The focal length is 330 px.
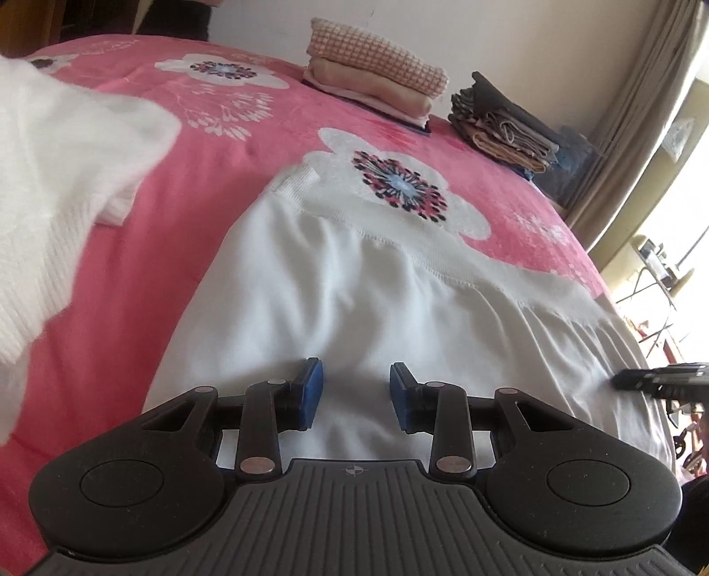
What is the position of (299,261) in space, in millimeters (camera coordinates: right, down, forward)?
(-31, -17, 181)

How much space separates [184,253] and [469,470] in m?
0.181

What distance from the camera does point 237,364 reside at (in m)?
0.128

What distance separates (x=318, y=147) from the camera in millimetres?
344

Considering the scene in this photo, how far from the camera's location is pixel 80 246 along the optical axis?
0.131 metres

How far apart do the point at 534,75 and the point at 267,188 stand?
1688 millimetres

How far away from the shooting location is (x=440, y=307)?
233 millimetres

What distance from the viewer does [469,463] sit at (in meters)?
0.061

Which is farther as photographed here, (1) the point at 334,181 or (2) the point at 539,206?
(2) the point at 539,206

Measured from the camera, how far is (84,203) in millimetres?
132

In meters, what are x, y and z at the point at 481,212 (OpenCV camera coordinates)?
(0.166, -0.104, 0.410)

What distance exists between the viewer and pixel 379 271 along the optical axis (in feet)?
0.696

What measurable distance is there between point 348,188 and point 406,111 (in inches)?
14.96

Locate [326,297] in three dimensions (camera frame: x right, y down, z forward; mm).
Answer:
(-15, 3, 173)

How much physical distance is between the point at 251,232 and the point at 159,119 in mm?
159

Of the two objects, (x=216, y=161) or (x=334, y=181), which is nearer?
(x=216, y=161)

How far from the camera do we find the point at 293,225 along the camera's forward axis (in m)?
0.203

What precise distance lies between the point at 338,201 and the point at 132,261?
0.517 feet

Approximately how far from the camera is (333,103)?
0.509 meters

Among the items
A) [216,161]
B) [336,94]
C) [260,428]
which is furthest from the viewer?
[336,94]

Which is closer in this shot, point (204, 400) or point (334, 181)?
point (204, 400)

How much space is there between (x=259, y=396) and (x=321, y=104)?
1.671 feet

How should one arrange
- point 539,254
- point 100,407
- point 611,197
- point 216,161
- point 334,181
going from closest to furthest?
point 100,407
point 216,161
point 334,181
point 539,254
point 611,197
